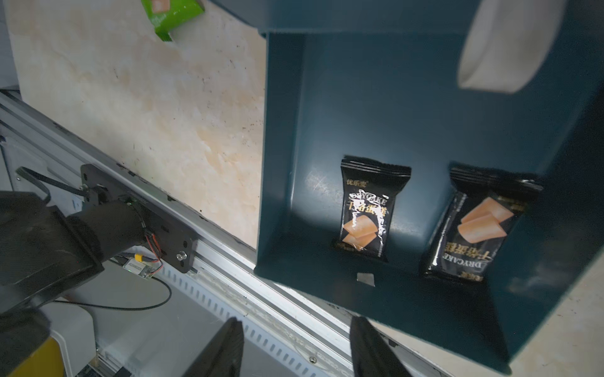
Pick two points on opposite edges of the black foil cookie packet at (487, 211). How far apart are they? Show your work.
True size: about 8.2 cm
Edges: (469, 281), (498, 170)
Apparent size = sqrt((498 - 469)^2 + (281 - 170)^2) = 115 px
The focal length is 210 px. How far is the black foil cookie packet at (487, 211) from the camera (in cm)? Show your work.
Distance from the camera = focal length * true size / apparent size = 210 * 8.2 / 115 = 15.0 cm
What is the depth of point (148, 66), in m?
0.230
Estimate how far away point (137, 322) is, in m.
0.418
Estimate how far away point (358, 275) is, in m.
0.184
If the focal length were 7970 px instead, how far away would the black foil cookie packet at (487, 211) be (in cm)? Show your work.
Distance from the camera = focal length * true size / apparent size = 7970 * 8.2 / 115 = 568.3 cm
